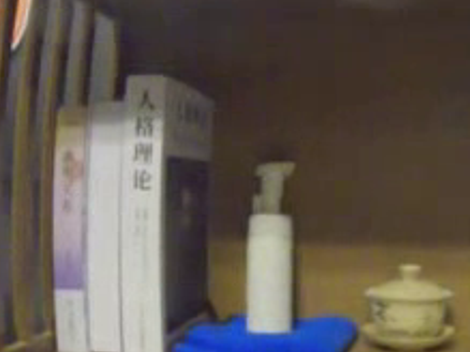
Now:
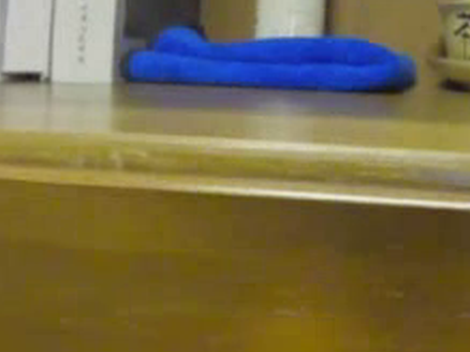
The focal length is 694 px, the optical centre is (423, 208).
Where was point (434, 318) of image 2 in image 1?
out of view
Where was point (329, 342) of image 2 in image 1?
out of view
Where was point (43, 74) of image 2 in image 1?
out of view
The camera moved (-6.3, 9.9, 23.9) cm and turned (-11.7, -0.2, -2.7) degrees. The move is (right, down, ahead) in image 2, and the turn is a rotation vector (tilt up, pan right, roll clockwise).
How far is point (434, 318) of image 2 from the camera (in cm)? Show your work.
In image 1: out of view, so can't triangulate
Depth: about 13.3 cm
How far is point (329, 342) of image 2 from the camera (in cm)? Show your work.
In image 1: out of view, so can't triangulate
Depth: about 13.4 cm
